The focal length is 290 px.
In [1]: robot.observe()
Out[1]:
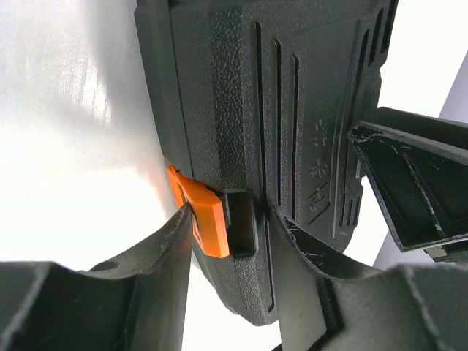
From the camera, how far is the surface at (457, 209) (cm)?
roughly 16.2 cm
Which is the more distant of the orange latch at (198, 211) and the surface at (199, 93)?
the orange latch at (198, 211)
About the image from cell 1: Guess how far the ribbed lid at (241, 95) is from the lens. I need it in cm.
roughly 11.6 cm
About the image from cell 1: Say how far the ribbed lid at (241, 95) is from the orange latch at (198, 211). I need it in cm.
roughly 5.9 cm
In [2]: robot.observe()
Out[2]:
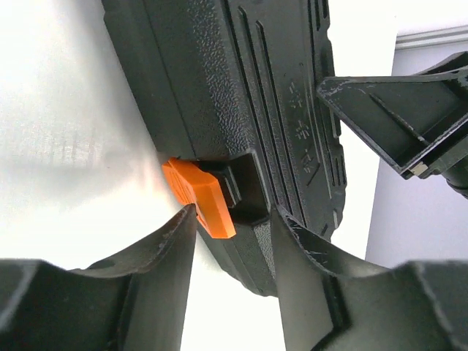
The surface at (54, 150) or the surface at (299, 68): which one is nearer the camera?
the surface at (54, 150)
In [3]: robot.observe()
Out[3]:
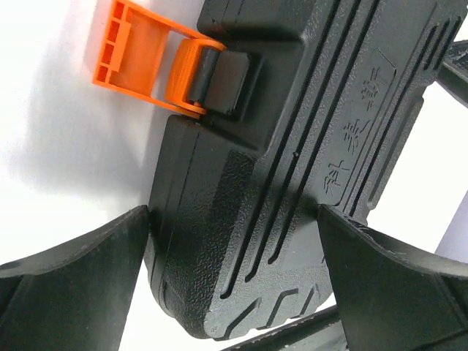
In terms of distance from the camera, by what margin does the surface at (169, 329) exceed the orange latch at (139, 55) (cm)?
roughly 9.3 cm
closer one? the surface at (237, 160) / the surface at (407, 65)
the surface at (237, 160)
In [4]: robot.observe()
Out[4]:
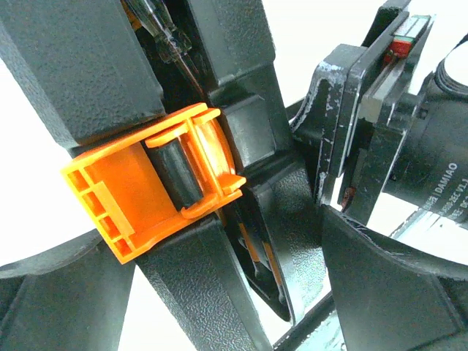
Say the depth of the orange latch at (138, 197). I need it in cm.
roughly 8.5 cm
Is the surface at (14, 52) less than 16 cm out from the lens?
yes
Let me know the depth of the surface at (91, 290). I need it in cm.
roughly 6.3 cm
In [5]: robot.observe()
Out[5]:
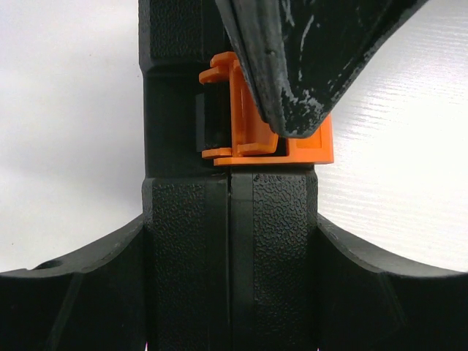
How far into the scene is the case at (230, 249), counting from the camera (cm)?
roughly 11.5 cm
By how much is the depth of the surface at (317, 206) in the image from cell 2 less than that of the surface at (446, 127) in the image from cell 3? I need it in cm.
15.7 cm
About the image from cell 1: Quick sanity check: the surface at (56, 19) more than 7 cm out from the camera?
yes
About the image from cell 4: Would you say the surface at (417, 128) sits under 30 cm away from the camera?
yes
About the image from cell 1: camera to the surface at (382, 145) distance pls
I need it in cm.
roughly 18.0 cm
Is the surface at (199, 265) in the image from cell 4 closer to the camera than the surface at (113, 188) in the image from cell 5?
yes
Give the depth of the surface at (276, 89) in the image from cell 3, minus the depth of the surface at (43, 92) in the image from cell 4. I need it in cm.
4.4 cm
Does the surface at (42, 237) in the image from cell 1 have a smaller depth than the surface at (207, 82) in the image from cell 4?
no
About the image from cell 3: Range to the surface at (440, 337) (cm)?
roughly 6.4 cm
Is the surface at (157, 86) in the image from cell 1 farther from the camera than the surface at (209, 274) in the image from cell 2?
no
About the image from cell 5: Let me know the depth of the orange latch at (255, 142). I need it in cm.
roughly 10.9 cm
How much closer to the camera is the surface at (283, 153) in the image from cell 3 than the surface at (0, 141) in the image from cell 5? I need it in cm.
17.2 cm
